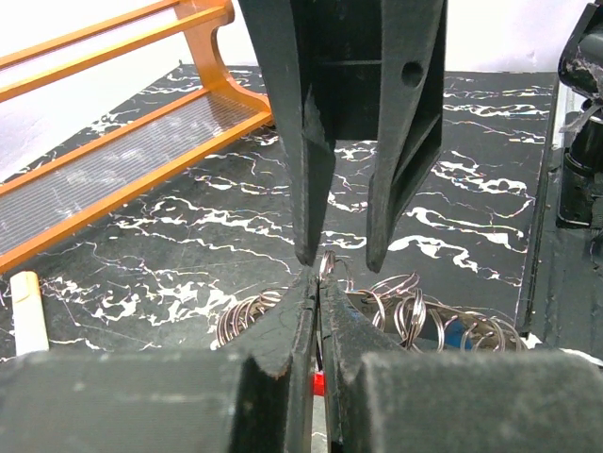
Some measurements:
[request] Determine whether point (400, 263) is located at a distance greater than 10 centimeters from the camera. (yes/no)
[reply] Yes
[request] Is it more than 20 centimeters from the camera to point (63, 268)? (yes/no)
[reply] Yes
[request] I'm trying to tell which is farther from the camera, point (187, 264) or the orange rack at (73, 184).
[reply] The orange rack at (73, 184)
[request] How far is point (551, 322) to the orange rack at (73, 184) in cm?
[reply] 57.2 centimeters
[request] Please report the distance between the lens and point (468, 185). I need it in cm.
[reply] 41.3 centimeters
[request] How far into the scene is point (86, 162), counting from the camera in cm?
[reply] 59.8 centimeters
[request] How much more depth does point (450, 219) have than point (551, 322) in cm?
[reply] 9.4 centimeters
